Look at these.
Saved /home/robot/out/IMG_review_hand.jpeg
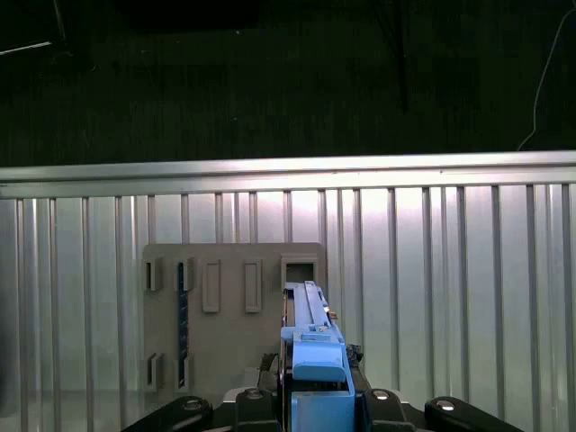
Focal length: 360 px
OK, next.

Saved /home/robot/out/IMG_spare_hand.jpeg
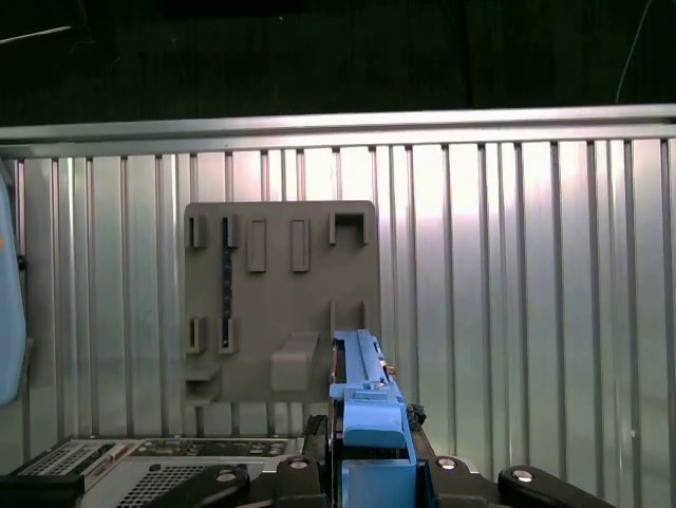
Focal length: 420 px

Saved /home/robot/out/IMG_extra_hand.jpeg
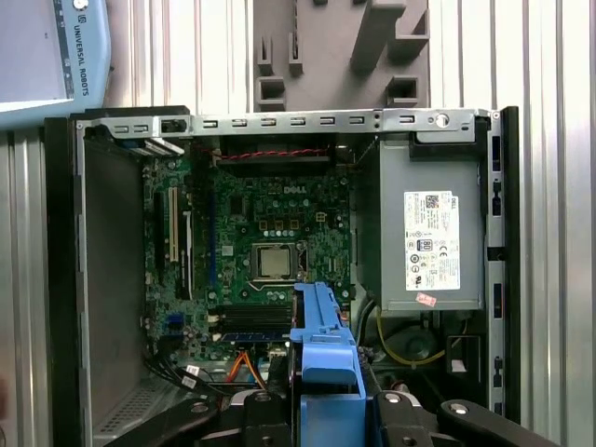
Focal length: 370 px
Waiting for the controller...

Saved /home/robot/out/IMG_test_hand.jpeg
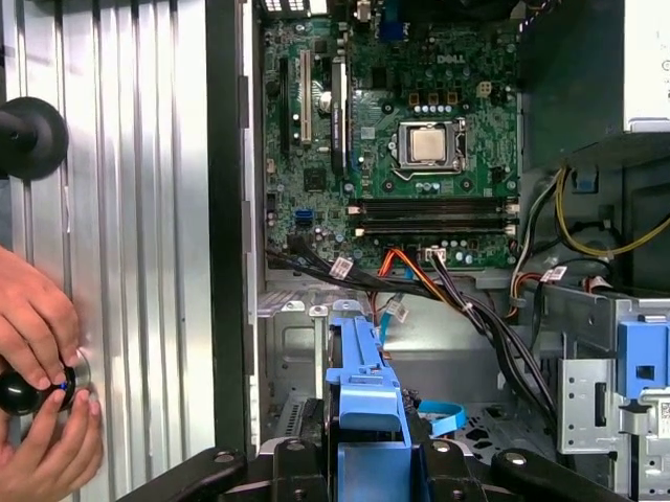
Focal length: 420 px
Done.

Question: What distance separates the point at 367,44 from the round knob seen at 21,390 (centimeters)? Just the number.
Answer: 46.6

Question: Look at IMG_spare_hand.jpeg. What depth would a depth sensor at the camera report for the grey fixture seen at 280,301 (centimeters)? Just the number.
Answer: 44.8

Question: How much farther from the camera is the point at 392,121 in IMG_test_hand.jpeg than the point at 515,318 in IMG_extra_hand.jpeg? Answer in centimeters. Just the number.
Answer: 12.6

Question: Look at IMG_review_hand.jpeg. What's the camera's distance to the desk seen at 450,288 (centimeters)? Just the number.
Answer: 28.6

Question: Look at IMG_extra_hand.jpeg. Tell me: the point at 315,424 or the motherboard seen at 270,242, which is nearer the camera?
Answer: point at 315,424

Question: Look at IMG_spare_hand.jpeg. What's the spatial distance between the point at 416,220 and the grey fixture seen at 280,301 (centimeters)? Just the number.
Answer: 17.1

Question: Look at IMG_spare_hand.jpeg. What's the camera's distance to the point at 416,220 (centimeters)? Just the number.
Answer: 45.5

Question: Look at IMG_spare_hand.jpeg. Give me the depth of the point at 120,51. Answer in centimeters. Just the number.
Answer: 125.9

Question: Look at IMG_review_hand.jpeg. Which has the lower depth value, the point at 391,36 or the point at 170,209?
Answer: point at 170,209

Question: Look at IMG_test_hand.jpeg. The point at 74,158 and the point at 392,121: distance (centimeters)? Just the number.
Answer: 32.8

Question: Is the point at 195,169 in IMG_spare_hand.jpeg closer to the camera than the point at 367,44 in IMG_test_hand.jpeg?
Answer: No

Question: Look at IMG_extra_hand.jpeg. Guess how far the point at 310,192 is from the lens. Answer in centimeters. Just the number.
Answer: 43.2

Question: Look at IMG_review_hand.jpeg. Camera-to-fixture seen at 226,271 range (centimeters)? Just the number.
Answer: 27.6

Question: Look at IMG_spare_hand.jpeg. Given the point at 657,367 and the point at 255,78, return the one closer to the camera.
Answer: point at 657,367

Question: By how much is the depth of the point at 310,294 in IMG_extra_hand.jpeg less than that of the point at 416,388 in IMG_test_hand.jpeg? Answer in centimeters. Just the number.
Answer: 19.8

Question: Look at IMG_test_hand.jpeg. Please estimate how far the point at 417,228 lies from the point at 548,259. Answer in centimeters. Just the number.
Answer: 13.7

